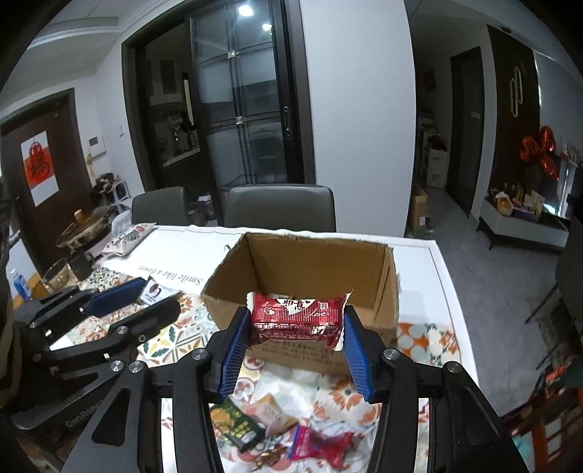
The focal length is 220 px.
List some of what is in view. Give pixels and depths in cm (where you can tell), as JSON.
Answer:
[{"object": "red-blue packet", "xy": [320, 448]}, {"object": "red snack packet", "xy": [297, 318], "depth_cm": 10.5}, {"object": "pot", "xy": [87, 225]}, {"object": "pale packet", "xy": [273, 414], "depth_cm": 23.4}, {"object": "patterned tablecloth", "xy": [419, 338], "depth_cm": 32.8}]

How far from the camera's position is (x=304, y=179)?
1.351m

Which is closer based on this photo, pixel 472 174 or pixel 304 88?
pixel 304 88

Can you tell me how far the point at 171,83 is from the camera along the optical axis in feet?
6.174

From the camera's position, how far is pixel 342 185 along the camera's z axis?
1.310 metres

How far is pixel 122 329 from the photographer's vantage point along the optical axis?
8.5 cm

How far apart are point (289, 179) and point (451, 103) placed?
2911 mm

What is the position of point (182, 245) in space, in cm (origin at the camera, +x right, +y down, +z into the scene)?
(-36.5, -1.7, 66.1)

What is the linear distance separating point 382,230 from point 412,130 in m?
0.684

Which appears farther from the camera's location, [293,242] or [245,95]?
[245,95]

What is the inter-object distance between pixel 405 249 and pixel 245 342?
54.5 centimetres

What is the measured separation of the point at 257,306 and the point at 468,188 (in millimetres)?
3000

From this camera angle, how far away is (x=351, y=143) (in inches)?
45.07

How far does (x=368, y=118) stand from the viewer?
1.031 meters

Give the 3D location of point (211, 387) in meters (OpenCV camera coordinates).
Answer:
(-0.028, 0.045, 0.061)

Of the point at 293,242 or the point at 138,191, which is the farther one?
the point at 138,191

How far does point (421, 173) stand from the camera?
295.9 centimetres

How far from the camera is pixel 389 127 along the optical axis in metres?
1.028
